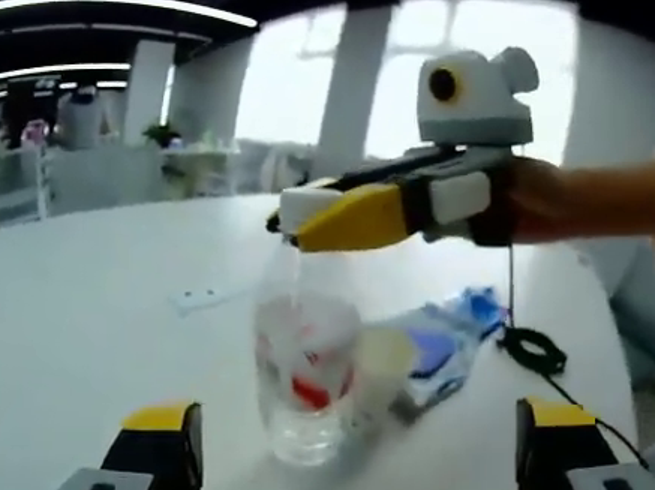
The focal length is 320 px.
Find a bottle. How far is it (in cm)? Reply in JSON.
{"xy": [308, 321], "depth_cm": 15.3}
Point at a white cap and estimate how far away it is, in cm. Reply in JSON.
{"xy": [300, 201], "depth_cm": 14.5}
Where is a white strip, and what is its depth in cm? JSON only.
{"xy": [218, 12], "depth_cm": 271.0}
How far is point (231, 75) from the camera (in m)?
3.83
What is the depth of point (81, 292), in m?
0.33
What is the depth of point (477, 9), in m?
1.88
